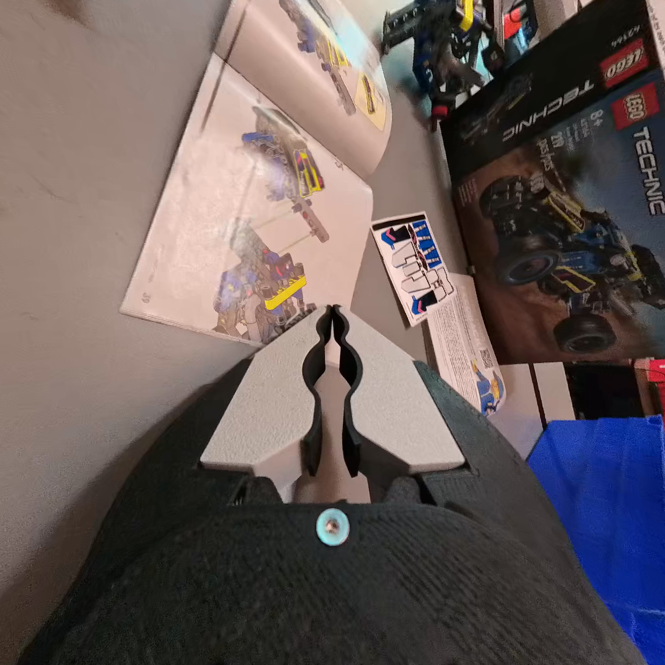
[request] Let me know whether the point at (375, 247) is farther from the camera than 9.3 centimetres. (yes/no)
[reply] Yes
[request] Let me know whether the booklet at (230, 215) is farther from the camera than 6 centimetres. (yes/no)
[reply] Yes
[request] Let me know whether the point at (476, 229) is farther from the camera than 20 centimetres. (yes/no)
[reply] Yes
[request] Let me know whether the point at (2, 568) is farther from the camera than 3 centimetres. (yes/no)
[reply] Yes
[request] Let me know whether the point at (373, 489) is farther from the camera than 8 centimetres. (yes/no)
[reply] Yes
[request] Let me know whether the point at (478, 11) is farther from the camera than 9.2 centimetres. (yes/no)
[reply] Yes
